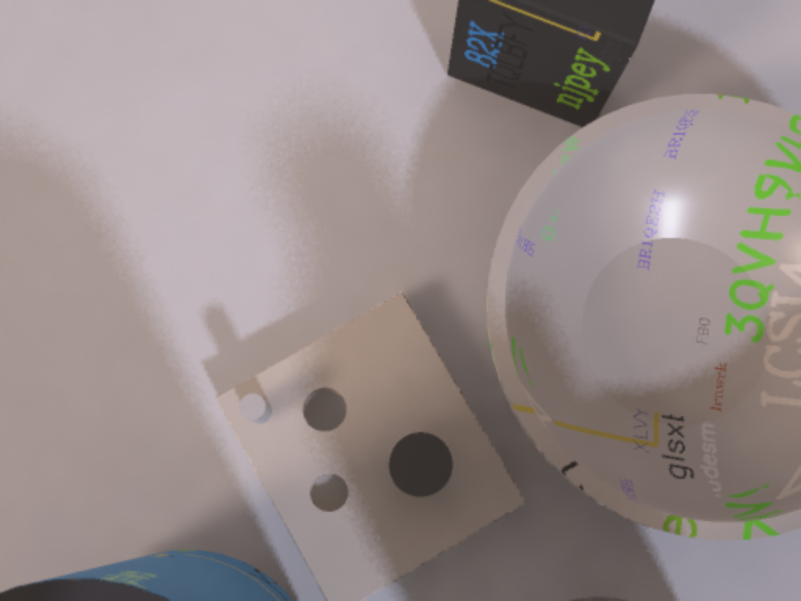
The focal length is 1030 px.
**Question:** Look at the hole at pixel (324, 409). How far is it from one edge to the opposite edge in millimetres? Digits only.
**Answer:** 12

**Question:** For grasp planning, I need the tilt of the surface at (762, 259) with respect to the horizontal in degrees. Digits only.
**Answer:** 29

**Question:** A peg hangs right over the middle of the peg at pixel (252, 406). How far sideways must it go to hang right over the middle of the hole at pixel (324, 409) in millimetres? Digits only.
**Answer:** 17

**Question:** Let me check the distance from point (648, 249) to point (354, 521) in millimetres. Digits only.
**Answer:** 113

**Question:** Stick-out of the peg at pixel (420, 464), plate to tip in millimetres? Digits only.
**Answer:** 10

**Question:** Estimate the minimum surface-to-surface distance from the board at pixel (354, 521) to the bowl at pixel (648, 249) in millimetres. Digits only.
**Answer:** 13

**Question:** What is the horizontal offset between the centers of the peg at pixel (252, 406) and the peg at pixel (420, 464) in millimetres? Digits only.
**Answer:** 45

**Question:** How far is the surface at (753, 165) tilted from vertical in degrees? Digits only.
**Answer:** 35

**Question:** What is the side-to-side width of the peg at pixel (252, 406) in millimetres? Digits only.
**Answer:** 7

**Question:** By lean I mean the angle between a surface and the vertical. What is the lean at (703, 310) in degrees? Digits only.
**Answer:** 90

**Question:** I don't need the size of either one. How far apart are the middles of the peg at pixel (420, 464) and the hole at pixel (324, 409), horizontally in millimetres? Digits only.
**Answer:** 29

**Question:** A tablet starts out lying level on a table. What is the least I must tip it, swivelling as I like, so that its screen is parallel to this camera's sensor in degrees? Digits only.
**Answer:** 11

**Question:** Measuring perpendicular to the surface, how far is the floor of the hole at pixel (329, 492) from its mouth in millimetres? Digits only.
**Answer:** 7

